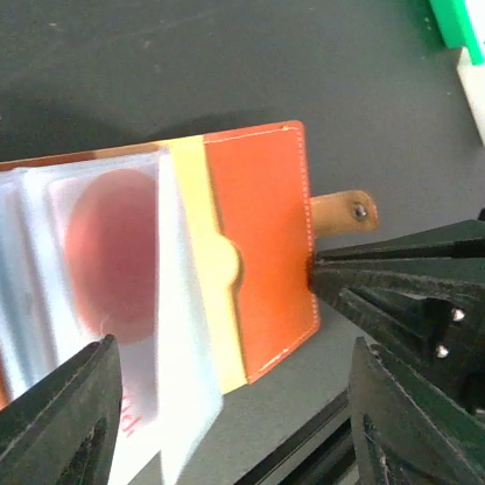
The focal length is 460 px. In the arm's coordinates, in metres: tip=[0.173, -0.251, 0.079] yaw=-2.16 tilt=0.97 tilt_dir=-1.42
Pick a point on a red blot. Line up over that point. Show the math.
Red blot: at (111, 234)
Where the gripper would land: (95, 339)
Gap right in the picture: about 0.001 m
Gap up in the picture: about 0.031 m
Picture right, in the arm's axes = (cos(yaw), sin(yaw)) = (cos(-2.16), sin(-2.16)) = (-0.556, -0.831)
Picture up, in the arm's axes = (-sin(yaw), cos(yaw)) = (0.831, -0.556)
Move = gap right * picture right + gap up * picture up = 0.001 * (-0.556, -0.831) + 0.031 * (0.831, -0.556) = (0.025, -0.018) m
New position = tip + move = (0.173, -0.251) + (0.025, -0.018) = (0.198, -0.269) m
Length of the move = sqrt(0.025^2 + (-0.018)^2) = 0.031 m
Lined up to begin with (within 0.02 m)? 0.031 >= 0.02, so no
